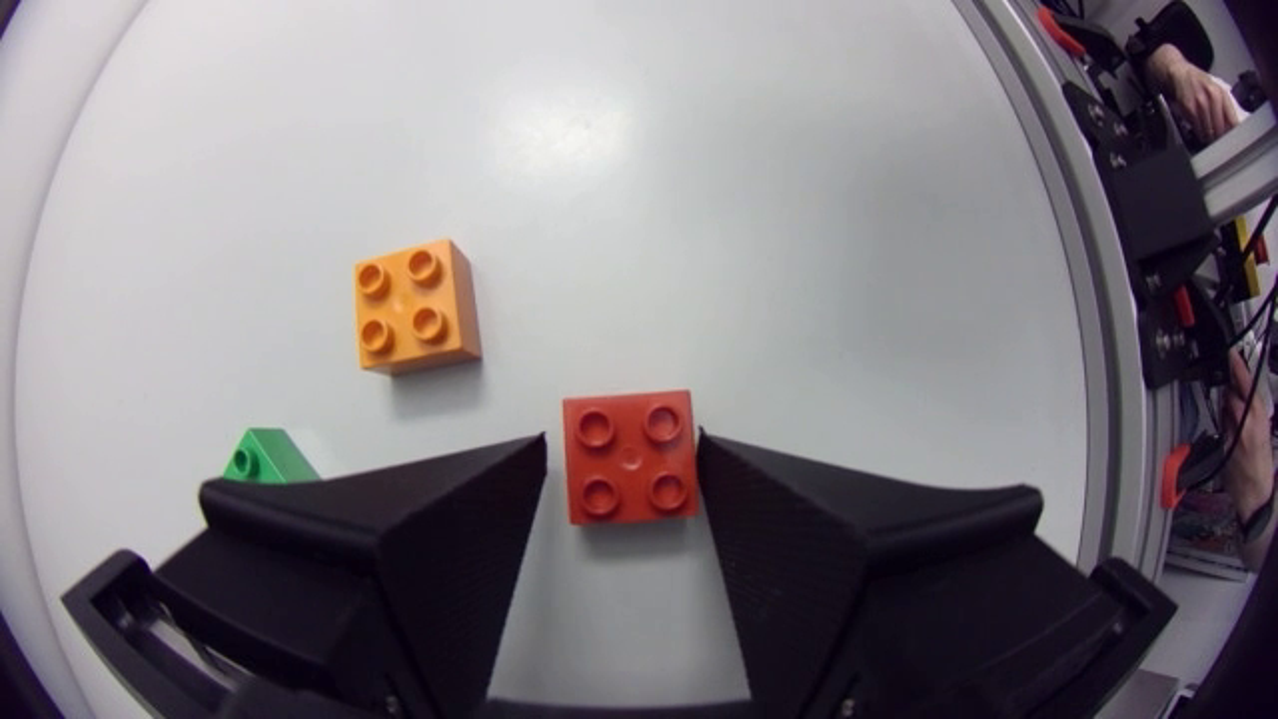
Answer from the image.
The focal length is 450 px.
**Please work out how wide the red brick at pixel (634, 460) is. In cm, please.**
around 3.5 centimeters

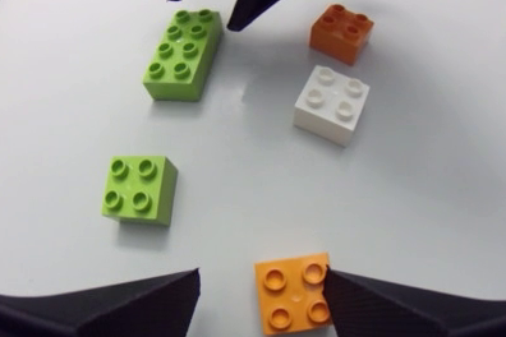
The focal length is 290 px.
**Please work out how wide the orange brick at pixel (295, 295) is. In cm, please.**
around 2.7 centimeters

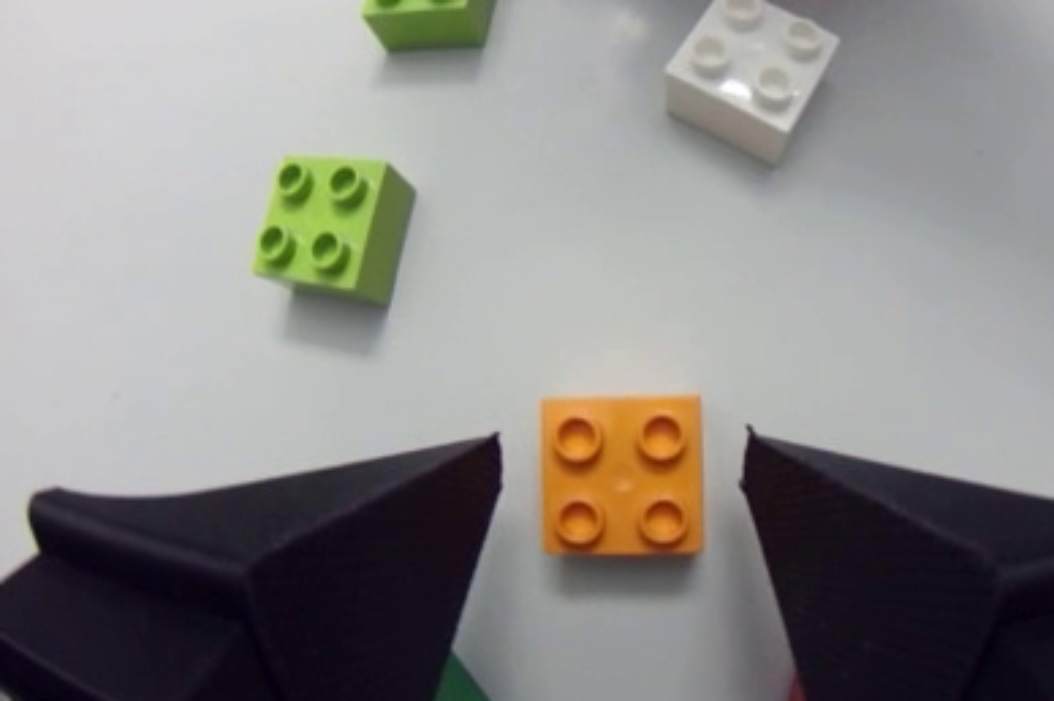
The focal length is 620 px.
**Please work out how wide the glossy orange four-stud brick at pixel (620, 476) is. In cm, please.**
around 3.1 centimeters

